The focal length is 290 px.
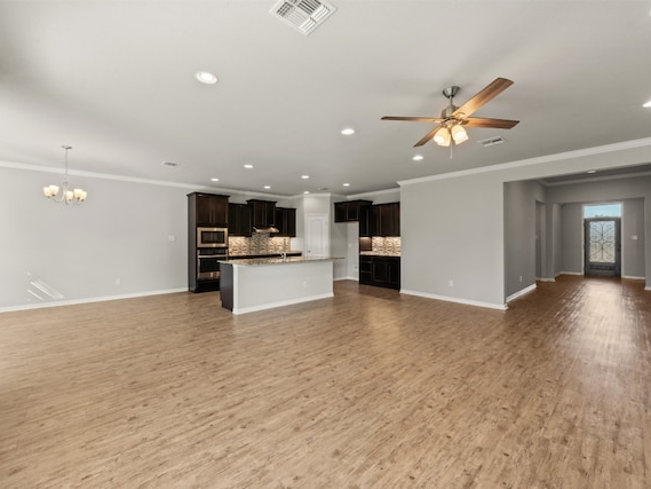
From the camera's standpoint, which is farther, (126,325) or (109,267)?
(109,267)

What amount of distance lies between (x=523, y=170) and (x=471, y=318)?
2.86m

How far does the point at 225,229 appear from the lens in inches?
302

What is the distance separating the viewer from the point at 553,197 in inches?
379

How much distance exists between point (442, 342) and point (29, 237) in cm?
754

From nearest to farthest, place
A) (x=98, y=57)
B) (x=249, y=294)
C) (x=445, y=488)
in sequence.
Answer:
1. (x=445, y=488)
2. (x=98, y=57)
3. (x=249, y=294)

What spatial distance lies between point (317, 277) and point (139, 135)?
4.26 meters

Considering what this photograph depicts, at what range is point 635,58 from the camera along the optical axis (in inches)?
94.5

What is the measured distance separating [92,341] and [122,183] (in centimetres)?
410

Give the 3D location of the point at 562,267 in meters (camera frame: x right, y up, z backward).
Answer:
(8.31, -0.80, -10.64)

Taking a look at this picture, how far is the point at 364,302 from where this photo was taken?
6294 mm

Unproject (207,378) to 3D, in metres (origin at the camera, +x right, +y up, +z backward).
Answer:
(-1.18, -1.33, -2.89)

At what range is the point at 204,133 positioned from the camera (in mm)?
3873

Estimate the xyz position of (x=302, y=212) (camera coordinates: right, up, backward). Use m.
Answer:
(-0.75, 1.04, -9.45)

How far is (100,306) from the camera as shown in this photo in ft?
18.9

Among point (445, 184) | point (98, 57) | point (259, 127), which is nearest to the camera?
point (98, 57)

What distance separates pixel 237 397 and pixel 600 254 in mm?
12755

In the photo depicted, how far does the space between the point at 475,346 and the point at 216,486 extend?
335 centimetres

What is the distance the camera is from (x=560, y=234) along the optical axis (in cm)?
1048

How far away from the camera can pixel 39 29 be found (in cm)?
195

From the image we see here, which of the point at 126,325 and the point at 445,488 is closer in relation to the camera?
the point at 445,488

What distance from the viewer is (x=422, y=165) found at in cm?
573

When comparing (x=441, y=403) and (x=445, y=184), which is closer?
(x=441, y=403)
